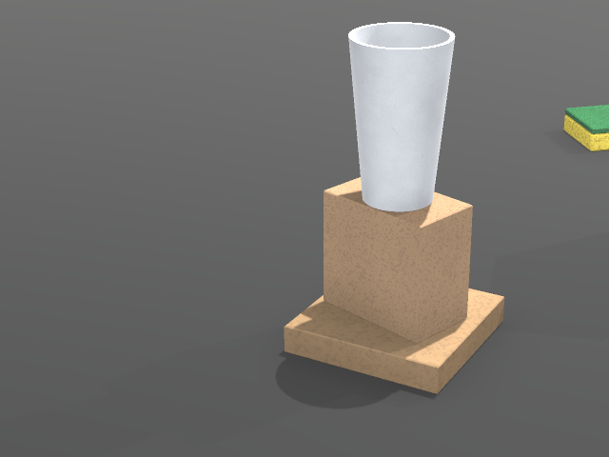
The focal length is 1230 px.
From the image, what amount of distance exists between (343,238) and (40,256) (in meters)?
0.283

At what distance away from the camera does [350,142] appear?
121.5 cm

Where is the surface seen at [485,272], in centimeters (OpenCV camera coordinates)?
(13.9, 3.4, 94.1)

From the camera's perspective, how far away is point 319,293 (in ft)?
2.987

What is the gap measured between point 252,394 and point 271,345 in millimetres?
65

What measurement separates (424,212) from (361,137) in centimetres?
6.3

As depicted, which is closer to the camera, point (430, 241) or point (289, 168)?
point (430, 241)

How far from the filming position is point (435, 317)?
803 millimetres

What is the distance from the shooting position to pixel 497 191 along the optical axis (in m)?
1.092

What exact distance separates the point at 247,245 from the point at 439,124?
26.8 cm

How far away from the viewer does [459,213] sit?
0.788 metres

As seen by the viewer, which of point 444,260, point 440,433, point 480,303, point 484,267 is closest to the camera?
point 440,433

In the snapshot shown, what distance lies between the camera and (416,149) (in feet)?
2.515

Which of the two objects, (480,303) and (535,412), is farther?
(480,303)

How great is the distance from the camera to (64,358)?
2.706 ft

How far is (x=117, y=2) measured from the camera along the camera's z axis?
177.2cm

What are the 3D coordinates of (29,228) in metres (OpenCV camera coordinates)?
(-0.231, 0.000, 1.027)
